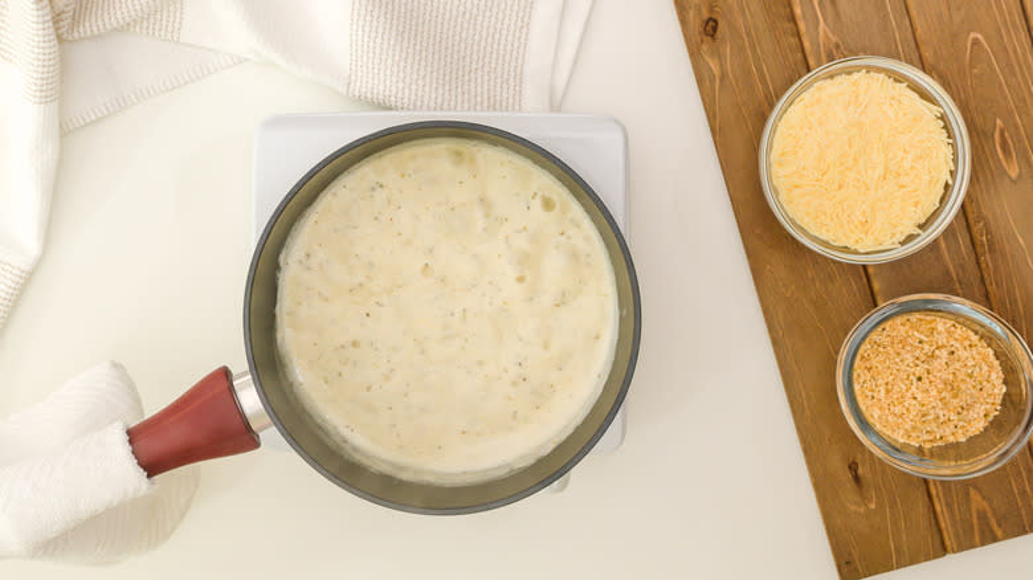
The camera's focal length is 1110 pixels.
width (the pan rim at (592, 199)): 181 mm.
the saucepan at (280, 407)–the creamy white sauce at (446, 310) distance: 93 mm.
point-to-point distance the bowl of shredded cheese at (865, 160)–the glass bowl at (952, 134): 53 mm.
the creamy white sauce measured width: 171 mm.
the bowl of shredded cheese at (865, 160) depth: 619 mm.
required jaw opening for the glass bowl at (952, 134): 115 mm.
the bowl of shredded cheese at (865, 160) width (real): 115 mm.
